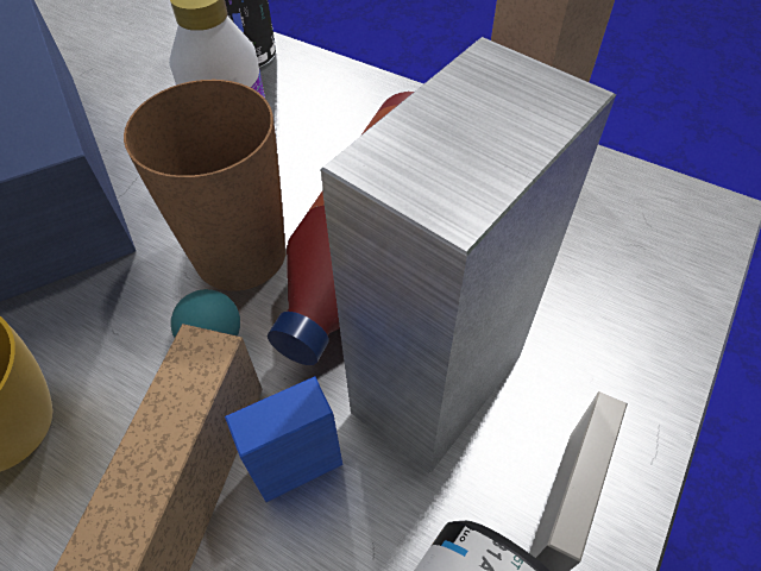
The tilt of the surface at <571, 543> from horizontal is 0°.
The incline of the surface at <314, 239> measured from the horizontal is 35°.
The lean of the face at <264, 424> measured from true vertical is 90°.
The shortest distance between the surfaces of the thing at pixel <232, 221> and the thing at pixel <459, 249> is 92 mm.
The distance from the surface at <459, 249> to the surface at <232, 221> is 190 mm.
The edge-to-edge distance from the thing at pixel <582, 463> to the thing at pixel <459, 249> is 46 mm.
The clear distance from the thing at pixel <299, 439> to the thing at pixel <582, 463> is 101 mm.
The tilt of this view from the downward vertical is 35°.
